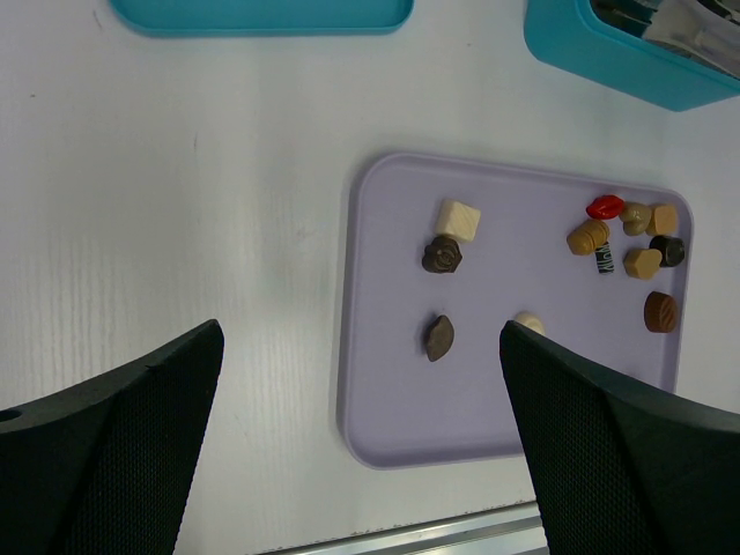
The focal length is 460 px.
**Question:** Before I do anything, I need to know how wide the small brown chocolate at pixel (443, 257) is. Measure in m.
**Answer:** Around 0.026 metres, I'd say.

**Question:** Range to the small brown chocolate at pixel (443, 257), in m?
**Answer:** Close to 0.311 metres.

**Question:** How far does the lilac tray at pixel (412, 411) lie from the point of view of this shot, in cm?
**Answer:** The camera is 33.1 centimetres from the lilac tray at pixel (412, 411).

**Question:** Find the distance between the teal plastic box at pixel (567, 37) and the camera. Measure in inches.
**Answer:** The camera is 12.2 inches from the teal plastic box at pixel (567, 37).

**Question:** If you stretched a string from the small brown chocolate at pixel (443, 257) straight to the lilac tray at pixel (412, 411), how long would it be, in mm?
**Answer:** approx 114 millimetres

